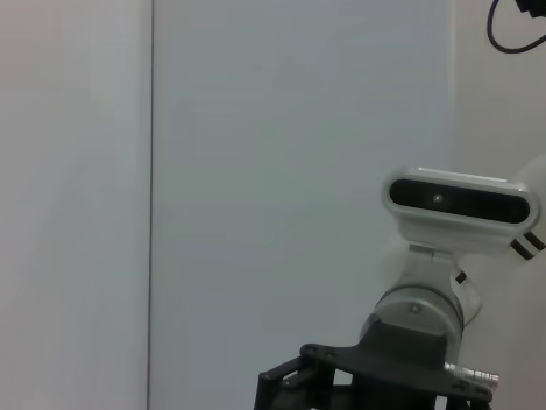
> Tell me the distance from the viewpoint to the surface at x=184, y=228. Roughly is fine.
90 centimetres
> Judge whether the surface at x=269, y=43 lies more than 200 centimetres away from the camera.
nope
> which is deeper the surface at x=200, y=160 or the surface at x=57, y=353
the surface at x=200, y=160
> Looking at this photo, what's the depth of the surface at x=330, y=176? Roughly is fine.
85 centimetres
> What depth does the camera see the surface at x=142, y=395 at? Roughly is fine.
88 centimetres
